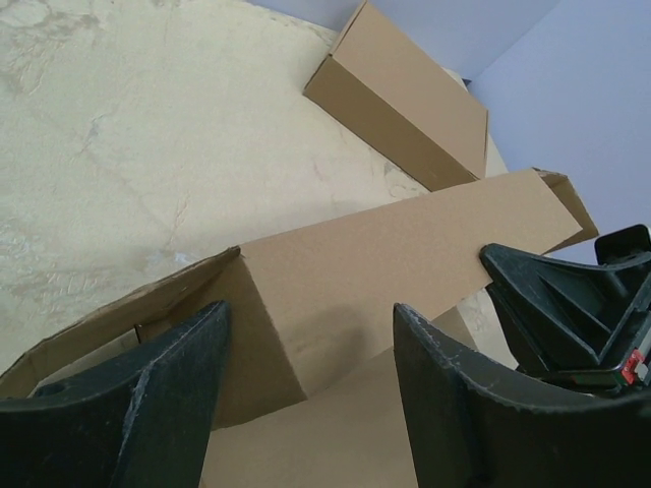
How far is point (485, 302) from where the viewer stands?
1.721ft

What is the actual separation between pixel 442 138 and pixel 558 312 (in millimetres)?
342

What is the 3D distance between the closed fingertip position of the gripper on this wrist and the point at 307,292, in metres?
0.010

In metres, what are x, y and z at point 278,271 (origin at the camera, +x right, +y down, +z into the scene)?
(-0.021, 0.009, 0.152)

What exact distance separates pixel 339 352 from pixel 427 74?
1.729 feet

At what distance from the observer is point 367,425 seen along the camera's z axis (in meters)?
0.351

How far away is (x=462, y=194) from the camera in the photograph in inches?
9.48

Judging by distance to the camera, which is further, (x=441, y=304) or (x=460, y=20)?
(x=460, y=20)

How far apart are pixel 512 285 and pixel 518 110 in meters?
0.676

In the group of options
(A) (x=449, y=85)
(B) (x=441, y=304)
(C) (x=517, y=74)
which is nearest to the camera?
(B) (x=441, y=304)

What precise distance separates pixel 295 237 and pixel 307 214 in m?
0.257

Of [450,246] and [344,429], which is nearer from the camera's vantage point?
[450,246]

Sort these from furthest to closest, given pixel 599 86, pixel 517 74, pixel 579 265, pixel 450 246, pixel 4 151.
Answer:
pixel 517 74, pixel 599 86, pixel 4 151, pixel 579 265, pixel 450 246

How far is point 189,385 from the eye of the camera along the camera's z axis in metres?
0.105

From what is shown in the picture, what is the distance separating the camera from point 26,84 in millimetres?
313

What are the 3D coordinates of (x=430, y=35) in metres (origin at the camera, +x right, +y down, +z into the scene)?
(0.172, -0.369, 0.683)

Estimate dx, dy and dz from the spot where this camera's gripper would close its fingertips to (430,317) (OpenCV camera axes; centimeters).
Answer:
(5.4, 0.9, 3.7)

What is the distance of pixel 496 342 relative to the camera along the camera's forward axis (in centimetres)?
50.4

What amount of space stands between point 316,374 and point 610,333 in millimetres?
173

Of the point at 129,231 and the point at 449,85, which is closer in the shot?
the point at 129,231

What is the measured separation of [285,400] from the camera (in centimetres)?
14.2

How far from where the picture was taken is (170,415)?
93 millimetres

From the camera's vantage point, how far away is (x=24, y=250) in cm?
26.6

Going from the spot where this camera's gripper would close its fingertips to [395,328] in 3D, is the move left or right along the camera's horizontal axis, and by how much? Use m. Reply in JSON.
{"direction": "right", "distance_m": 0.031}

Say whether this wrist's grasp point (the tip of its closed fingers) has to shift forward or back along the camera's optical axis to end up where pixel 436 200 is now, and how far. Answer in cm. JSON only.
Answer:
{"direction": "forward", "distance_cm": 7.8}

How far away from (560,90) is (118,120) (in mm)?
722

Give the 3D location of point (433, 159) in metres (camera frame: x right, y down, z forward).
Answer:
(0.134, -0.116, 0.521)
